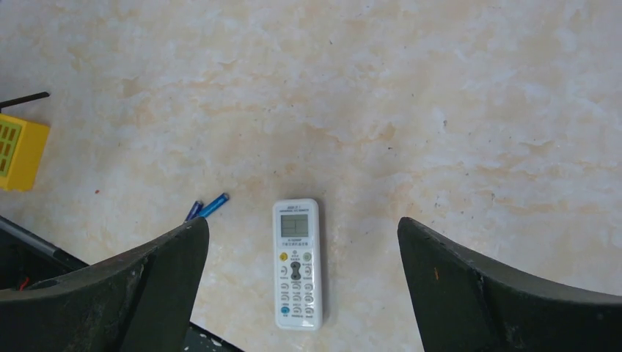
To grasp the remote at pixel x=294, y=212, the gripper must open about 47 mm.
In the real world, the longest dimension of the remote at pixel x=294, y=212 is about 129 mm.
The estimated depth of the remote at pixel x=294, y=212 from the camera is 328 mm.
